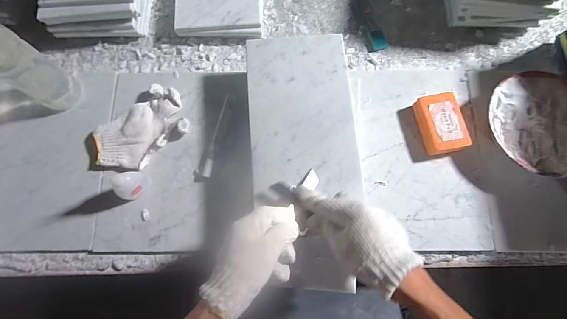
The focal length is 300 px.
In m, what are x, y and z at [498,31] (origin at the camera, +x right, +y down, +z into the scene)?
(0.407, -0.243, 0.571)

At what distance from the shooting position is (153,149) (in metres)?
0.49

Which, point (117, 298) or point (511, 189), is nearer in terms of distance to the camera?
point (511, 189)

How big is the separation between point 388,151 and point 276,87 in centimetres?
21.0

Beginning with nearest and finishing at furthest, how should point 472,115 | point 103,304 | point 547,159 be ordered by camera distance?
1. point 547,159
2. point 472,115
3. point 103,304

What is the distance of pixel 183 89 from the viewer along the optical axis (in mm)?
527

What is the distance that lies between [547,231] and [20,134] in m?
0.86

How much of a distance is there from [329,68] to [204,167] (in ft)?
0.81

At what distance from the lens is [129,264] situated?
1.527 feet

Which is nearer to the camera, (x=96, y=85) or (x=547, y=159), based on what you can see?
(x=547, y=159)

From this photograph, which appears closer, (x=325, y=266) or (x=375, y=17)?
(x=325, y=266)

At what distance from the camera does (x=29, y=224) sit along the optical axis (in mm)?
472

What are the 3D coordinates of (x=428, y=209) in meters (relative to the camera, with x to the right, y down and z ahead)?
(0.226, 0.078, 0.472)

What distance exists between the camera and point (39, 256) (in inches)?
18.43

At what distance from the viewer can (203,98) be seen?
1.717 feet

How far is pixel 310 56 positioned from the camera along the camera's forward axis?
1.516 feet

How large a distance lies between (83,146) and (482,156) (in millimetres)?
655

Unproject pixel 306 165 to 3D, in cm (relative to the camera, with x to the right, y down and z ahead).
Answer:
(3.2, 0.8, 41.7)

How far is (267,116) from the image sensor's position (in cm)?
43.4

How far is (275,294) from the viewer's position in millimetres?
493

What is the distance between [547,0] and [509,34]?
80mm

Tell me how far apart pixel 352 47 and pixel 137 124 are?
399 mm

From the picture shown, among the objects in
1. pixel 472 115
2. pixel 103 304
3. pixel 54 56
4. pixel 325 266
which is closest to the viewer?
pixel 325 266
